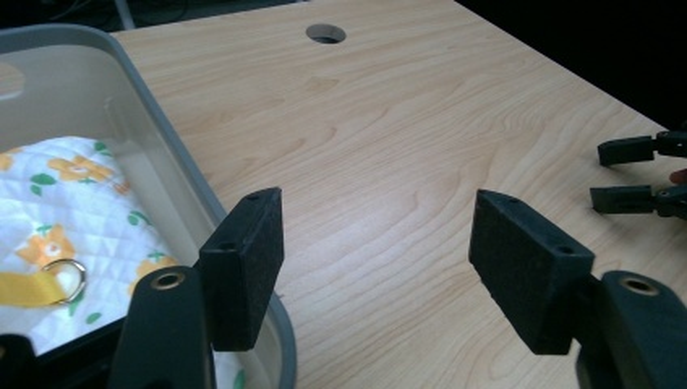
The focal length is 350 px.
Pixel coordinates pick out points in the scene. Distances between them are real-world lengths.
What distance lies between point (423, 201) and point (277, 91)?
17.8 cm

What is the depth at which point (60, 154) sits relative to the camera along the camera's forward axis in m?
0.208

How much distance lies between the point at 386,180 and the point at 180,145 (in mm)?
168

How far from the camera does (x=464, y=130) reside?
346mm

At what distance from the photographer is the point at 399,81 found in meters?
0.383

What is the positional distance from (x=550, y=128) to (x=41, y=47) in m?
0.429

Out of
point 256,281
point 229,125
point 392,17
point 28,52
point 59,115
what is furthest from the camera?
point 392,17

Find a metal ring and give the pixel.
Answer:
[68, 274]

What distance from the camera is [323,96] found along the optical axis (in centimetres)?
34.9

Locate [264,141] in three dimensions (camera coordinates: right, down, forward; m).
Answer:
(-0.067, -0.045, 0.301)

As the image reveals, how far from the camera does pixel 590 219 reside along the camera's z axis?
294 millimetres

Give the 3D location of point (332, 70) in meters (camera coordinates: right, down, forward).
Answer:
(-0.012, -0.135, 0.380)

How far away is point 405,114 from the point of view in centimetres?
35.0

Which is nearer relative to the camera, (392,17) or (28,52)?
(28,52)

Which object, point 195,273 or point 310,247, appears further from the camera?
point 310,247

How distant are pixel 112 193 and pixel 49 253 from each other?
4.4 centimetres

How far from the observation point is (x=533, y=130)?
0.361m

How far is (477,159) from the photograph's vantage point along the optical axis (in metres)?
0.322
